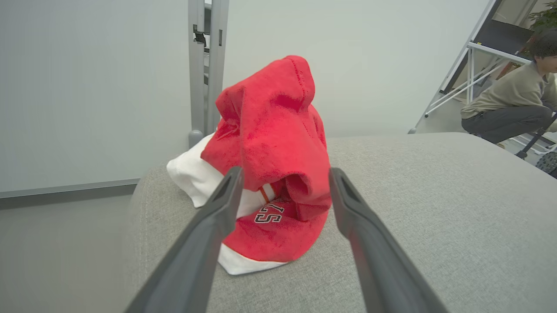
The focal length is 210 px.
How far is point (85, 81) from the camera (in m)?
0.453
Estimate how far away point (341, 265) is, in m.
0.222
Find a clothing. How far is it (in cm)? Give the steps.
Pixel: (499, 124)
Opposite edges: (505, 107), (510, 137)
Span in pixels = √((510 − 505)² + (137 − 107)²) = 30 px
Real span ≈ 21.3 cm
Distance = focal length × real span / span in pixels = 210 × 21.3 / 30 = 149.1 cm
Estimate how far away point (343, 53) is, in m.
0.645
